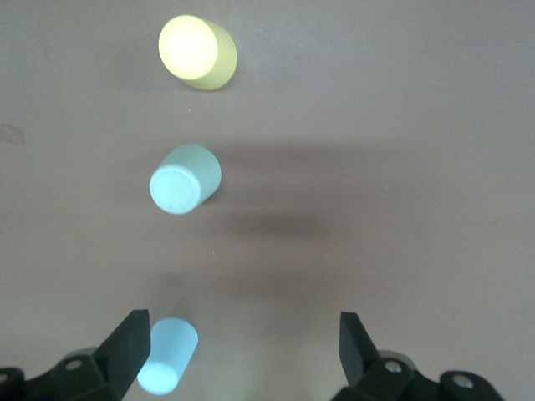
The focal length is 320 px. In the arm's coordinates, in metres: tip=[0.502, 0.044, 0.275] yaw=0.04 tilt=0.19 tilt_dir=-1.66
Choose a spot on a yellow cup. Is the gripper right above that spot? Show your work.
Yellow cup: at (197, 49)
Where the gripper would land: (263, 184)
Error right in the picture ≈ -0.058 m
Error up in the picture ≈ 0.153 m
Picture right, in the arm's axes = (cos(yaw), sin(yaw)) = (cos(0.04), sin(0.04)) = (0.999, 0.040)
Picture up, in the arm's axes = (-sin(yaw), cos(yaw)) = (-0.040, 0.999)
Move = error right * picture right + error up * picture up = -0.058 * (0.999, 0.040) + 0.153 * (-0.040, 0.999) = (-0.064, 0.151) m
New position = tip + move = (0.502, 0.044) + (-0.064, 0.151) = (0.438, 0.195) m
Length of the move = sqrt((-0.064)^2 + 0.151^2) = 0.164 m
Lined up (within 0.02 m)? 0.164 >= 0.02, so no
